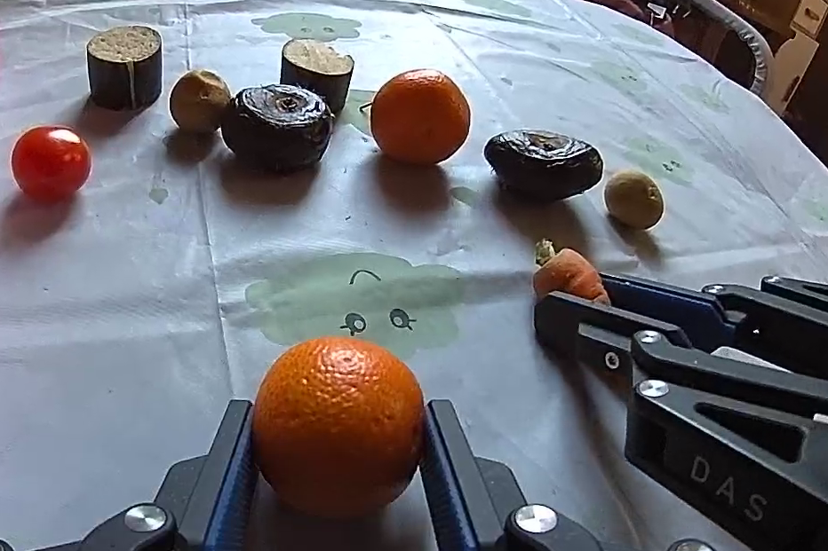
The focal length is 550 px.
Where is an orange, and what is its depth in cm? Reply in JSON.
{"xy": [338, 417], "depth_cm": 10.3}
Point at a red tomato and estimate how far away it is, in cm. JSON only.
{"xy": [51, 161], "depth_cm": 16.4}
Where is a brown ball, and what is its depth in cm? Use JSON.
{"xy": [633, 200], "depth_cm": 21.3}
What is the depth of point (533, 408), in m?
0.148
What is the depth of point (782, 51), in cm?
137.7
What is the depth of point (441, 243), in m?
0.192
